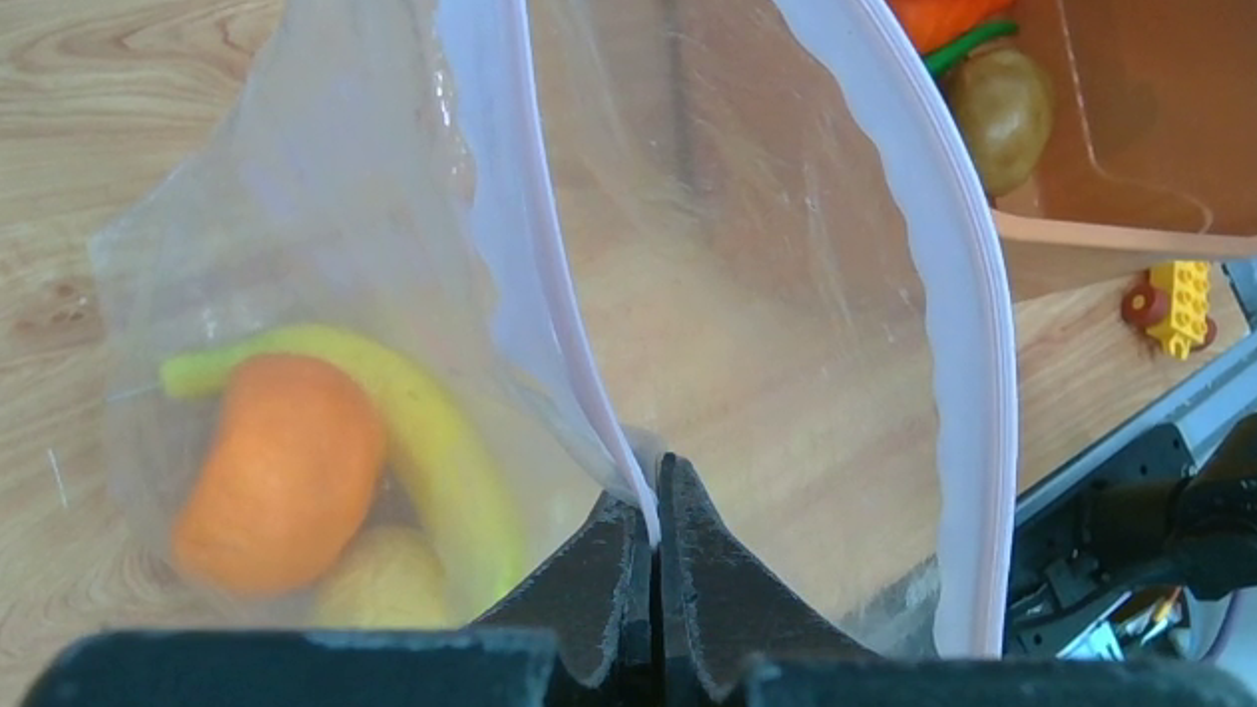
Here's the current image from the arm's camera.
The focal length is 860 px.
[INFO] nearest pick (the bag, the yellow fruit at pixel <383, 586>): the yellow fruit
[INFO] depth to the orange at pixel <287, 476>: 34 cm
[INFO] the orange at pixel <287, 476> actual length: 10 cm
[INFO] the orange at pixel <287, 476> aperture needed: 6 cm
